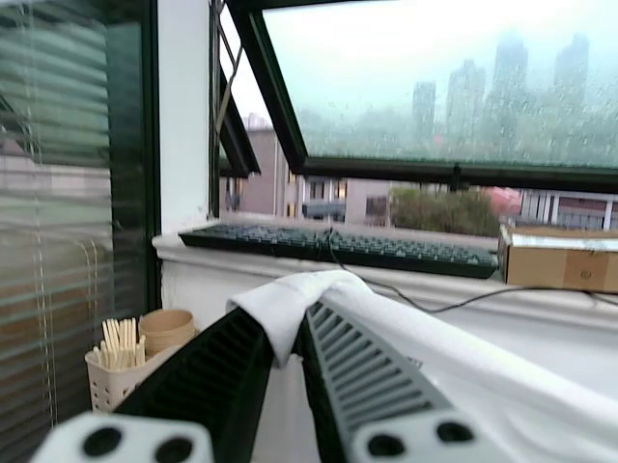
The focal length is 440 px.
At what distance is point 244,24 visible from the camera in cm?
72.3

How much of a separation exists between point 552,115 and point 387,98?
0.802 ft

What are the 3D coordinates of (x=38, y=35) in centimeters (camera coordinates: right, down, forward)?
(-38.0, -27.8, 63.6)

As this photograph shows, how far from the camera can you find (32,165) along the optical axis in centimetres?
63.8

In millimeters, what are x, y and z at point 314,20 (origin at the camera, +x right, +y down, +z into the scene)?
(21, -328, 701)

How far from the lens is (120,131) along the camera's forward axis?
775mm

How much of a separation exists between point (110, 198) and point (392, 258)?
0.487m

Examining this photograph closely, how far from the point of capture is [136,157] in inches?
31.94

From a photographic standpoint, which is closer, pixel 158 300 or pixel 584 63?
pixel 584 63

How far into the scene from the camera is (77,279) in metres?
0.709

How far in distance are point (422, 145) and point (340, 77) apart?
178 millimetres

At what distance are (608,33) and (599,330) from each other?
1.287 feet

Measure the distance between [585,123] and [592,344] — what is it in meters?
0.323

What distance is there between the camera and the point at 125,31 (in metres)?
0.765

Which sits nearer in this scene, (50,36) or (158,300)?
(50,36)

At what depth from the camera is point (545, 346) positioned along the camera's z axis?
0.528 m

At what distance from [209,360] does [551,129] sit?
2.317ft

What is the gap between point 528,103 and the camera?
654mm

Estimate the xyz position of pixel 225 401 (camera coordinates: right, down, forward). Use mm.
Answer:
(-15, 35, 87)

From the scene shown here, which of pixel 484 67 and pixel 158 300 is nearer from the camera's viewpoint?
pixel 484 67

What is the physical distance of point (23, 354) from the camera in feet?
2.062
